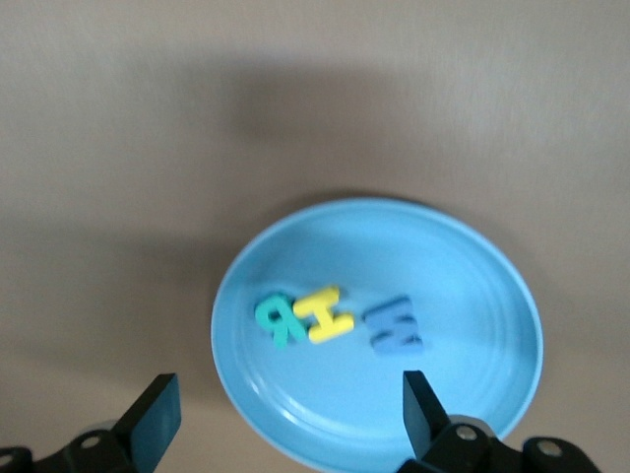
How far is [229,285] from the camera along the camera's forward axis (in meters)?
0.229

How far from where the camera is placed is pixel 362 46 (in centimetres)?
19.6

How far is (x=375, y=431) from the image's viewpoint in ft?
0.865

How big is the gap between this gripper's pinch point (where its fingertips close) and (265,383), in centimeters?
11.3

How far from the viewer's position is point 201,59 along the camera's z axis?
21.0cm

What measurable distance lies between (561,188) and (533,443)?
153mm

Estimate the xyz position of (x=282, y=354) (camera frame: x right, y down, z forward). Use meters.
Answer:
(-0.024, 0.079, 0.260)

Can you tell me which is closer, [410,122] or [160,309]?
[410,122]

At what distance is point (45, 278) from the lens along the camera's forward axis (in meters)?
0.275

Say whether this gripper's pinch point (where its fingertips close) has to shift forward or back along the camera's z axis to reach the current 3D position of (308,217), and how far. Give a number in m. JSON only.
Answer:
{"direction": "forward", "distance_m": 0.043}

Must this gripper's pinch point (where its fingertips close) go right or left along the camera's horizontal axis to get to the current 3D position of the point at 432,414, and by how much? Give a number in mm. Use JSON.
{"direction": "right", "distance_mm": 46}

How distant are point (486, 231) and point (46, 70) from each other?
27.5 centimetres

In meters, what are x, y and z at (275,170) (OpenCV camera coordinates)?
(-0.025, -0.039, 0.224)

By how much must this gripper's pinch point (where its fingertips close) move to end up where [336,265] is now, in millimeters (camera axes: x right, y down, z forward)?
(22, -43, 68)

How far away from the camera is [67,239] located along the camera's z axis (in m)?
0.262

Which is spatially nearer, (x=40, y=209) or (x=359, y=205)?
(x=359, y=205)

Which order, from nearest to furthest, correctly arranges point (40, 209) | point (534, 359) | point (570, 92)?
1. point (570, 92)
2. point (534, 359)
3. point (40, 209)

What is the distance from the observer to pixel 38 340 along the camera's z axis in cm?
29.6

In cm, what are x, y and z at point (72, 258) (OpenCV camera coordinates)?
(-17.3, 1.4, 26.6)

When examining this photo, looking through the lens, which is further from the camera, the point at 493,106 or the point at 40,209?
the point at 40,209

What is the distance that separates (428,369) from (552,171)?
13.8 centimetres

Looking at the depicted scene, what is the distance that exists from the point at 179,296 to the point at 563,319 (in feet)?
0.807

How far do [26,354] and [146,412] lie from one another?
25.9 cm

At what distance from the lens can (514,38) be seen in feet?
0.607

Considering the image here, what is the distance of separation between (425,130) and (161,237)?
0.579 ft

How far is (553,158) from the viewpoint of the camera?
0.199 meters

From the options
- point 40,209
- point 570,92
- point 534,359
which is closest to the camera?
point 570,92
